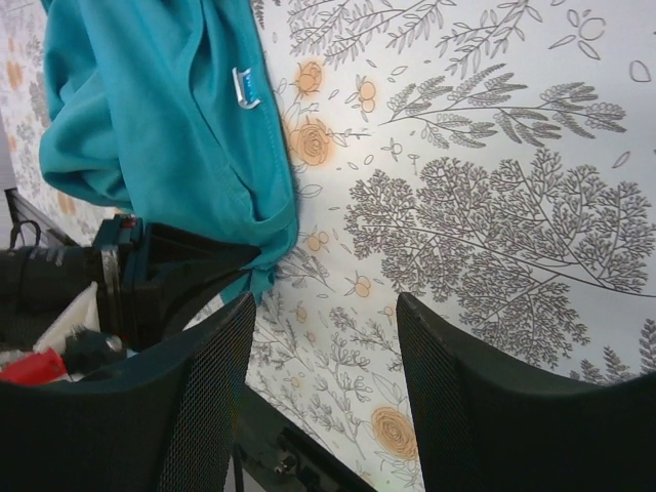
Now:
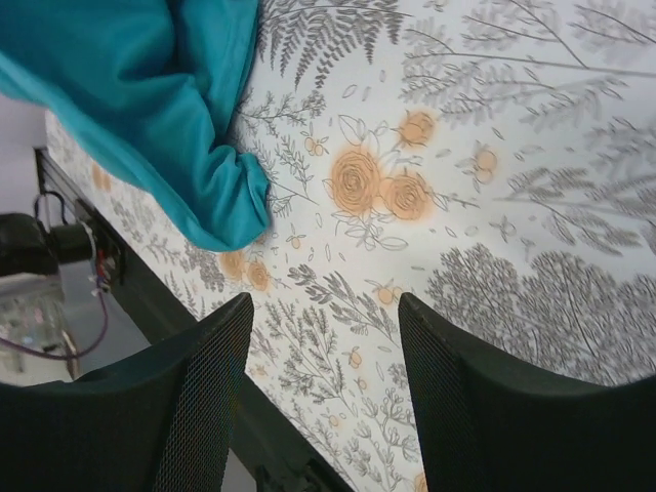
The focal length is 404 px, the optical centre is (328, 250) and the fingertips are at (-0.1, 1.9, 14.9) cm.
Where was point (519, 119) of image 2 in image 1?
[384, 45]
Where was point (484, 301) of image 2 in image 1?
[391, 223]
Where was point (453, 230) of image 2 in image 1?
[354, 163]
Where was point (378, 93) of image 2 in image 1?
[274, 54]
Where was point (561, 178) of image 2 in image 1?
[426, 90]
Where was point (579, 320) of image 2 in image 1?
[467, 217]
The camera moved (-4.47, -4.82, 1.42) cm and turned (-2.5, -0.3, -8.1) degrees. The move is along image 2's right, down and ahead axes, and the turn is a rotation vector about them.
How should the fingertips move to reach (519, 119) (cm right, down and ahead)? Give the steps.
Match in image 1: (384, 45)
Lens distortion: small
With the camera's turn undone = (384, 45) rotated by (2.5, 0.3, 8.1) degrees = (418, 33)
Shift in x = 418 − 519 = -101 px
Pixels from centre = 418 − 328 = 90 px
Depth = (focal length × move right − pixels from centre × move ahead) / shift = (404 × (-4.47) − 90 × 1.42) / (-101) = (-1805.88 − 127.8) / (-101) = -1933.68 / (-101) = 19.1 cm
Right of the camera = (x − centre x) × depth / focal length = (519 − 328) × 19.1 / 404 = 9.0 cm
Down from the camera = (y − centre y) × depth / focal length = (119 − 250) × 19.1 / 404 = -6.2 cm
Offset = (right, down, depth) − fingertips = (9.0, -6.2, 19.1) − (-0.1, 1.9, 14.9) = (9.1, -8.1, 4.2) cm
Between the fingers? no
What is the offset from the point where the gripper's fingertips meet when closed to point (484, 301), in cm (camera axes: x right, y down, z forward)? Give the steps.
Match in image 1: (391, 223)
Lens distortion: small
With the camera's turn undone = (391, 223) rotated by (2.5, 0.3, 8.1) degrees = (398, 215)
Shift in x = 398 − 484 = -86 px
Pixels from centre = 398 − 328 = 70 px
Depth = (focal length × move right − pixels from centre × move ahead) / shift = (404 × (-4.47) − 70 × 1.42) / (-86) = (-1805.88 − 99.4) / (-86) = -1905.28 / (-86) = 22.2 cm
Right of the camera = (x − centre x) × depth / focal length = (484 − 328) × 22.2 / 404 = 8.6 cm
Down from the camera = (y − centre y) × depth / focal length = (301 − 250) × 22.2 / 404 = 2.8 cm
Offset = (right, down, depth) − fingertips = (8.6, 2.8, 22.2) − (-0.1, 1.9, 14.9) = (8.7, 0.9, 7.3) cm
Between the fingers? no
